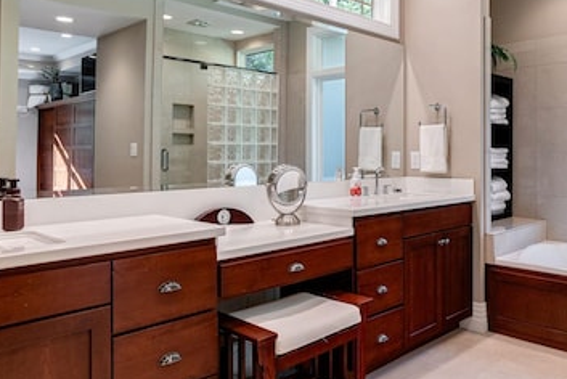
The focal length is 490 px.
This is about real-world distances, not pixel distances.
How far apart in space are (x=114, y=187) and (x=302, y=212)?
3.31 ft

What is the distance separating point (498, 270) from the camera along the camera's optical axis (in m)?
3.19

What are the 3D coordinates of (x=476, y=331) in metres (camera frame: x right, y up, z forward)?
(1.32, -0.96, 3.28)

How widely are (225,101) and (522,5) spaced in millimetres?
2816

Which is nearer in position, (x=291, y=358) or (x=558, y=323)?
(x=291, y=358)

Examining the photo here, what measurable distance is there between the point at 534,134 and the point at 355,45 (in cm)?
175

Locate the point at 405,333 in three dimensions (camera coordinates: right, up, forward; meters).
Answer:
(0.72, -0.82, 2.84)

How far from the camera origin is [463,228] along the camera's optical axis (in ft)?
10.5

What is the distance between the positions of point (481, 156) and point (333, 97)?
3.57 ft

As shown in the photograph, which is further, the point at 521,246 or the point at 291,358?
the point at 521,246

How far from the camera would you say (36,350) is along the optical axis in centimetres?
160

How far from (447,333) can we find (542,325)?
606 millimetres

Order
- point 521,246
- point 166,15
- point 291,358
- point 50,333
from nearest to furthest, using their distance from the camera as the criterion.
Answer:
point 50,333
point 291,358
point 166,15
point 521,246

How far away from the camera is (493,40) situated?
13.2ft

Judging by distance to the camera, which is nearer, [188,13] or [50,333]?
[50,333]

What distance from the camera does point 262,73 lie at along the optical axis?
2775mm

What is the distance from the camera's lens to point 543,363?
278 centimetres

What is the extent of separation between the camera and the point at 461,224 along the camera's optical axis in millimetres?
3167

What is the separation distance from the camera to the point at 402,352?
2840 mm

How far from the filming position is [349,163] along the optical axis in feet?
10.9

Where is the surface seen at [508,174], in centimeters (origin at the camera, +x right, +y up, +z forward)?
(191, 13, 392)

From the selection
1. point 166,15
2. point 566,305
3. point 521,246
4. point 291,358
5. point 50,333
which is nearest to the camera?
point 50,333

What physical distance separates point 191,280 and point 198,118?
0.96 metres
